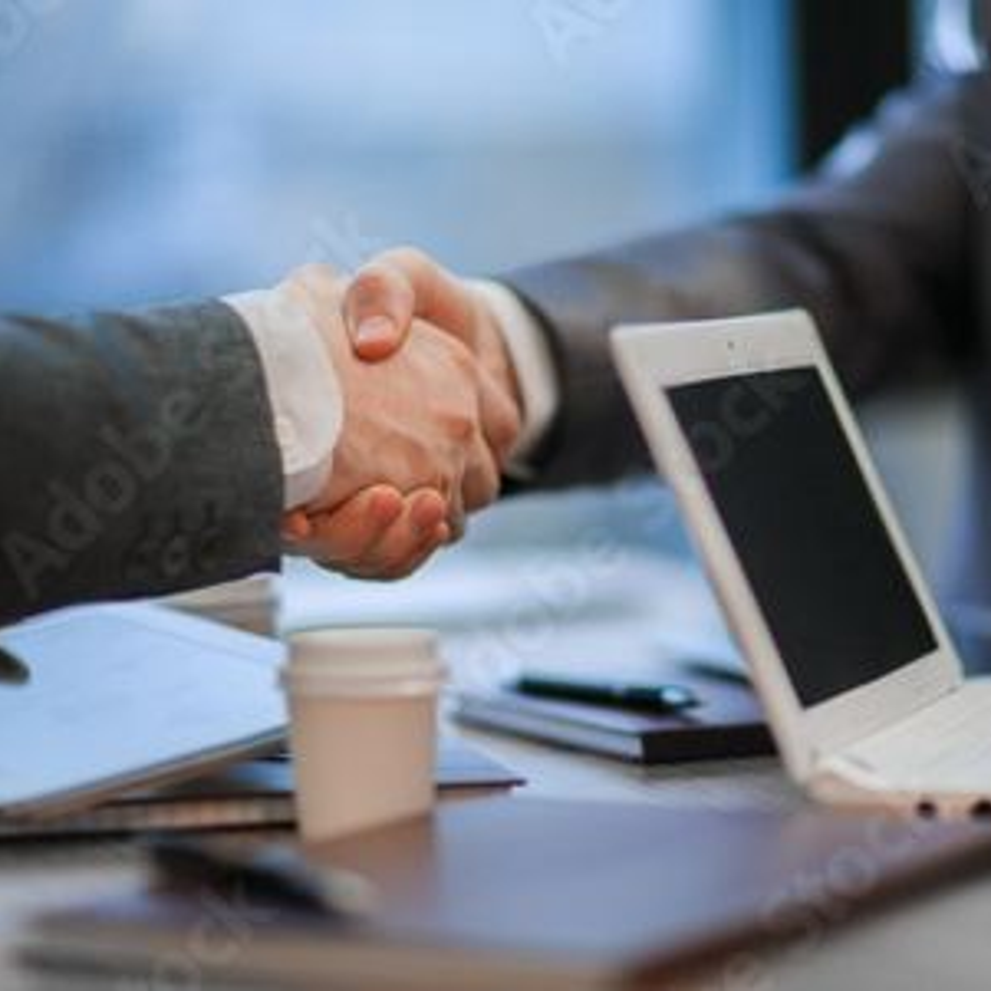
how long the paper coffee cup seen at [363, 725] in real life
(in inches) About 3.0 inches, I think.
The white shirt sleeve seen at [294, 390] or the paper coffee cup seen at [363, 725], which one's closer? The paper coffee cup, I think.
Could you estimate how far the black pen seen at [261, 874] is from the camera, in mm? Looks like 1016 millimetres.
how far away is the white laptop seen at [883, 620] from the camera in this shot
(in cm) It's roughly 133.9 centimetres from the lens.
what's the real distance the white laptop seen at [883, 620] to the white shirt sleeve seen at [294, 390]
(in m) I get 0.309 metres.
